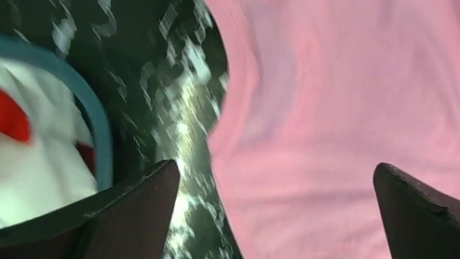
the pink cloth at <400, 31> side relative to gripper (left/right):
right
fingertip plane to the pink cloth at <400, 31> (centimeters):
21.8
